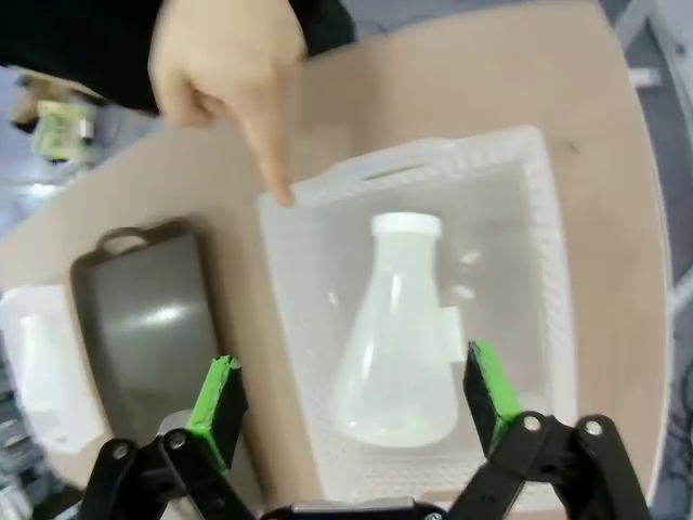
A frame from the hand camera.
- Does the basket at (504, 293) fall at a range of less than 20 centimeters from the camera? (yes/no)
- no
- Does the flask at (397, 347) fall at a range of less than 21 centimeters from the camera? (yes/no)
- no
- Does the spot at (271, 235) fall at a range of less than 15 centimeters from the camera? (yes/no)
- no
